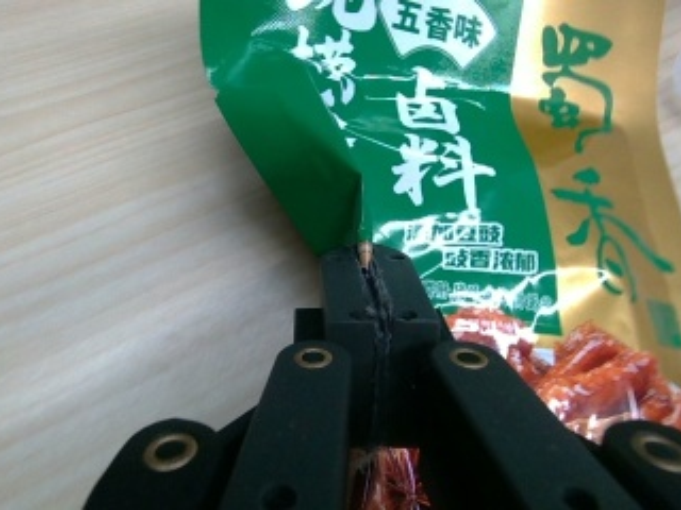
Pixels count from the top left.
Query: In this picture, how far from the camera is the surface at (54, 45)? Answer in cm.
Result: 16.1 cm
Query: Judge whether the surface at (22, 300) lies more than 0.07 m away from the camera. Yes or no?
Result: yes
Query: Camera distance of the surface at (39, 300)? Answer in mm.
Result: 123 mm
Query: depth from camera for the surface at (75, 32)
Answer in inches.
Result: 6.5 in
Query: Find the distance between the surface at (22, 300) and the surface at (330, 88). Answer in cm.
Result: 10.6 cm
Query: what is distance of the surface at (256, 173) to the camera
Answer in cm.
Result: 15.0 cm
